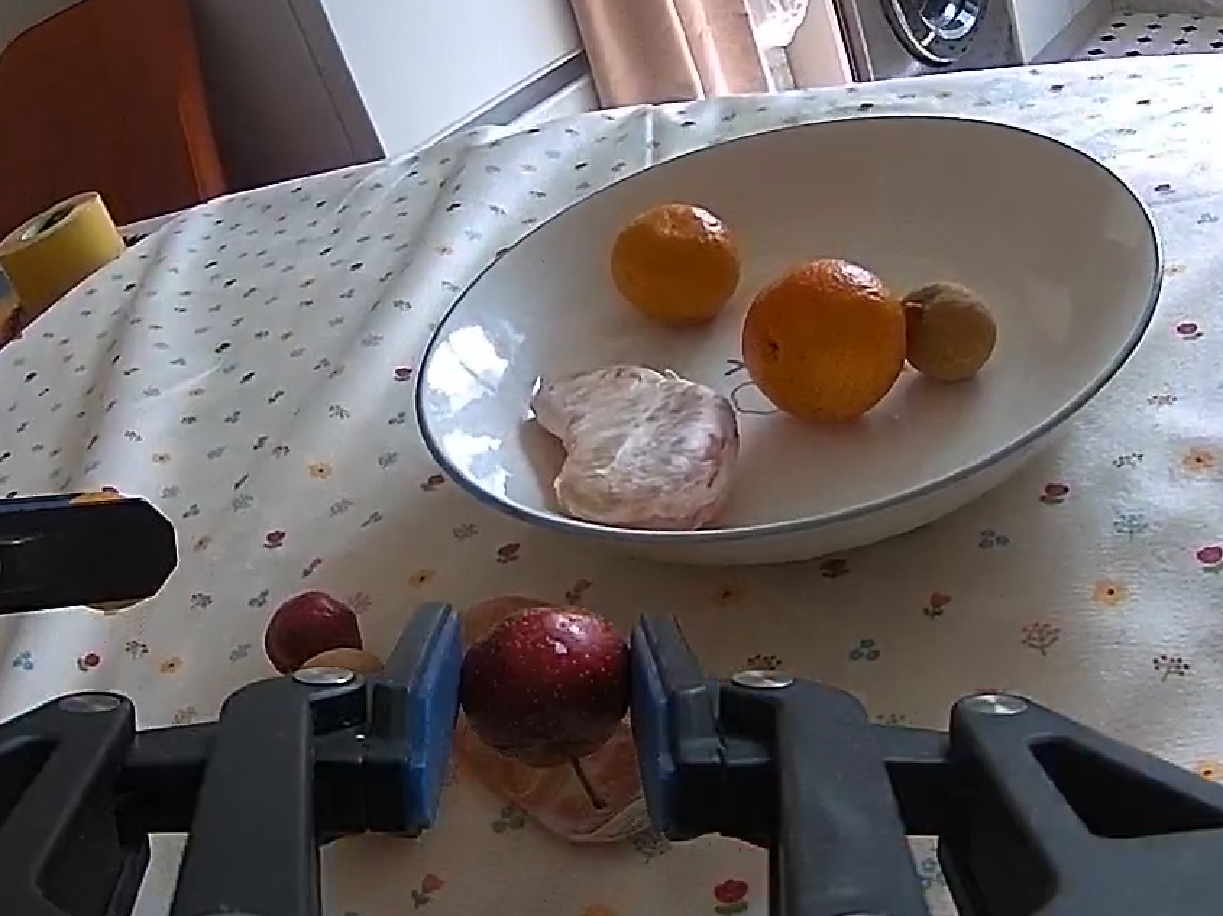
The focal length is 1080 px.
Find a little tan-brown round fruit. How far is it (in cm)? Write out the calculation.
Position in the image: (950, 332)
Edges: (946, 283), (955, 383)
Apparent span = √((955 − 946)² + (383 − 283)²) = 100 px
Real span ≈ 2.6 cm
Distance = focal length × real span ÷ apparent span = 1080 × 2.6 ÷ 100 = 28.1 cm
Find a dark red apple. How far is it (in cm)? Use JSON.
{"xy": [544, 683], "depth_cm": 12.0}
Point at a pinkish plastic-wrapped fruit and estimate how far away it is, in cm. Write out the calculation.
Position in the image: (646, 447)
Edges: (560, 447), (737, 447)
Apparent span = 737 − 560 = 177 px
Real span ≈ 4.5 cm
Distance = focal length × real span ÷ apparent span = 1080 × 4.5 ÷ 177 = 27.5 cm
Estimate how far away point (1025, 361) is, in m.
0.268
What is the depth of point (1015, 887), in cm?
6.7
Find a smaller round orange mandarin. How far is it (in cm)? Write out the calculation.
Position in the image: (675, 264)
Edges: (632, 220), (722, 310)
Apparent span = √((722 − 632)² + (310 − 220)²) = 127 px
Real span ≈ 4.0 cm
Distance = focal length × real span ÷ apparent span = 1080 × 4.0 ÷ 127 = 34.0 cm
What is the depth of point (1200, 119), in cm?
36.3
